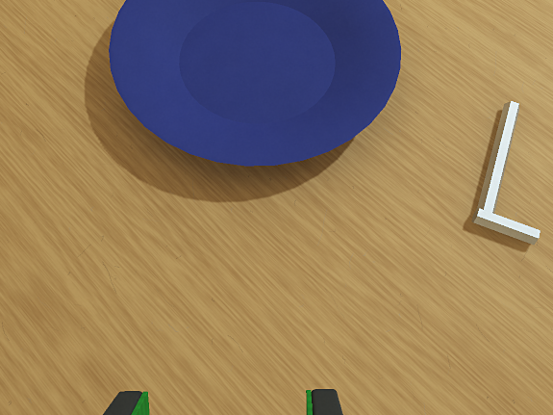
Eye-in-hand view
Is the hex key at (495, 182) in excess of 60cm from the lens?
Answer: nope
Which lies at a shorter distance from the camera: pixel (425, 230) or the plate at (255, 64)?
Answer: Pixel (425, 230) is closer to the camera.
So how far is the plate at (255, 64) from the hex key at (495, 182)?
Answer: Somewhere around 15.7cm.
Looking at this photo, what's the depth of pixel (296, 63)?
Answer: It's about 30.1cm away.
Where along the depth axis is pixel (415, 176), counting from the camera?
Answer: About 27.4cm.
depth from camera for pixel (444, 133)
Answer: Maybe 28.6cm.
